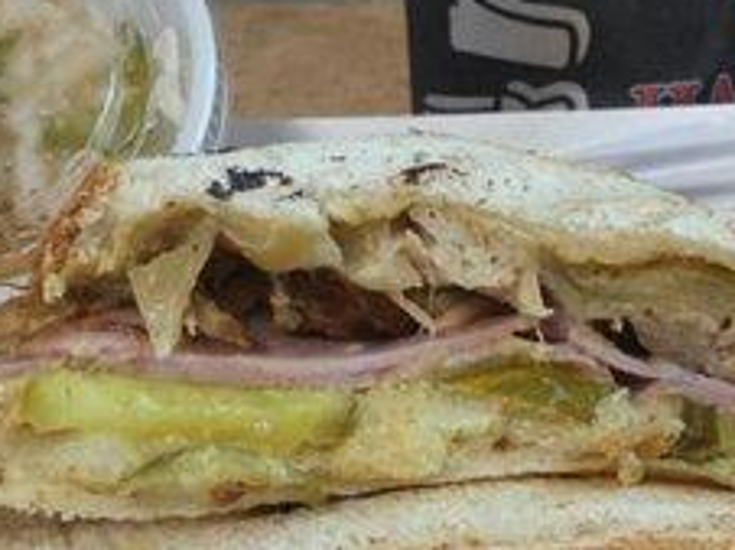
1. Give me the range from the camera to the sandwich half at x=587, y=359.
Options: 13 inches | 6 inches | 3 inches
13 inches
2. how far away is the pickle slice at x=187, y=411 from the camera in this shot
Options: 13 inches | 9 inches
13 inches
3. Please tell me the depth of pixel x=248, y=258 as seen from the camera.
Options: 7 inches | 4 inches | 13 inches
13 inches
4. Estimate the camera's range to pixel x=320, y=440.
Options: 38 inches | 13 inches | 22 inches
13 inches
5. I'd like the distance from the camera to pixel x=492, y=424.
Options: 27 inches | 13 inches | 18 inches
13 inches
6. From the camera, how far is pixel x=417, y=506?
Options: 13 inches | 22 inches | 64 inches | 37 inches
13 inches
